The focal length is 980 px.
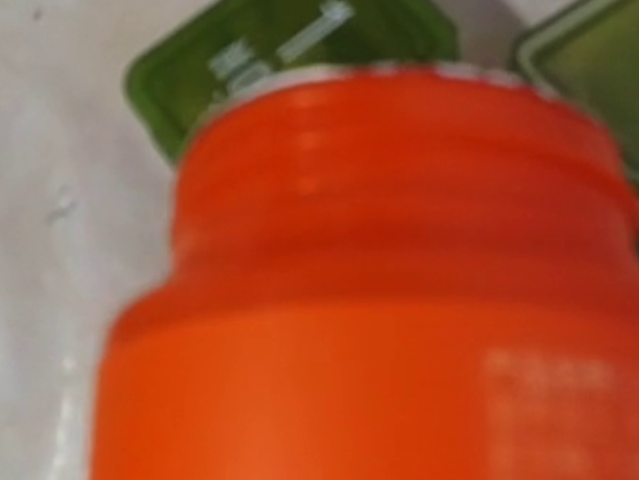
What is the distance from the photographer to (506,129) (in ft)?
0.225

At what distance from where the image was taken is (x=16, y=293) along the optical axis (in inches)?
5.85

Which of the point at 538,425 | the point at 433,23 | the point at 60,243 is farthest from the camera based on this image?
the point at 60,243

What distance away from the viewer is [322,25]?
0.128 meters

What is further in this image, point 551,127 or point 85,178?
point 85,178

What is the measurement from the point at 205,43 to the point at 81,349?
0.050 meters

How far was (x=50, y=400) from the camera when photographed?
0.470 feet

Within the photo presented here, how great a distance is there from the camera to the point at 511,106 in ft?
0.228

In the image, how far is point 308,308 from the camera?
5.9 centimetres

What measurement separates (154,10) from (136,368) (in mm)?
106

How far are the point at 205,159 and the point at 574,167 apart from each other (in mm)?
28

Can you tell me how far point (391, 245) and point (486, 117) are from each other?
13 mm

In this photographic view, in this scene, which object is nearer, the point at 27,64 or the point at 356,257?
the point at 356,257

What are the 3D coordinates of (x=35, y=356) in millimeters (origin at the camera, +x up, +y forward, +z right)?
(-18, 145, -43)

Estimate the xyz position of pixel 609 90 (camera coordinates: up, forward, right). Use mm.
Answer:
(21, 131, 40)

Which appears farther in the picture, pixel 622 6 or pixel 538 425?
pixel 622 6

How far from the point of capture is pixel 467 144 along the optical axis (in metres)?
0.068

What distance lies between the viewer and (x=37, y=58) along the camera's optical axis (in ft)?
0.526

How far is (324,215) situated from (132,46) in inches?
4.04

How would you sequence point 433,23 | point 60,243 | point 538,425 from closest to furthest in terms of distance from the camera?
point 538,425 < point 433,23 < point 60,243

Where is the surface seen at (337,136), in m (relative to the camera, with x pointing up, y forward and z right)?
(0.007, 0.068, 0.001)

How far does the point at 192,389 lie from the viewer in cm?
6.1

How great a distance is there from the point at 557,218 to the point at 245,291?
0.89 inches
